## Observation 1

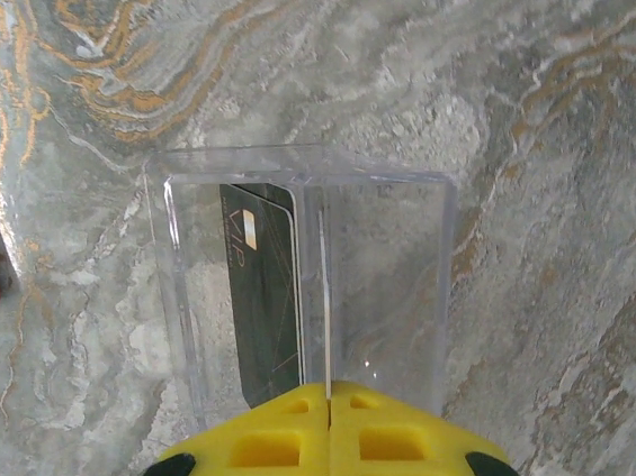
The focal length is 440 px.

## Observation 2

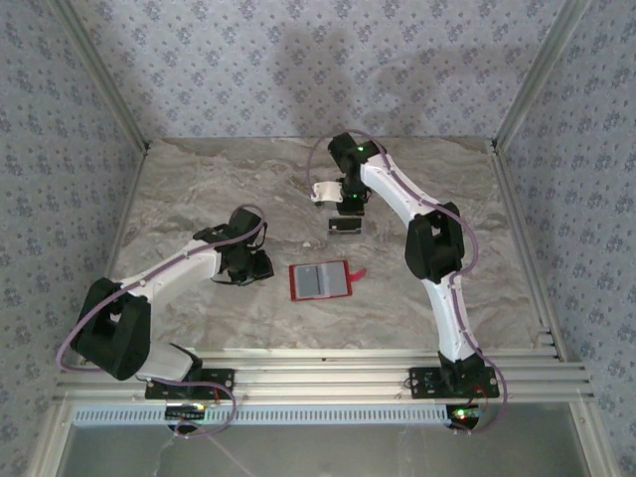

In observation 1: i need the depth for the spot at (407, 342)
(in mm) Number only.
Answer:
180
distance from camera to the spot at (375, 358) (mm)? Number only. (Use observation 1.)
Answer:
181
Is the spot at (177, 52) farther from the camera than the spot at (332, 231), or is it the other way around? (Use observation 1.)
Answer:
spot at (332, 231)
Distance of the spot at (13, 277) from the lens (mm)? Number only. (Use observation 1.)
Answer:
157
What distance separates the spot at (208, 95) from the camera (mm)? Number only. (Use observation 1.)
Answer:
145
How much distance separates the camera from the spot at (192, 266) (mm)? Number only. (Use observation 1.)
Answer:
162
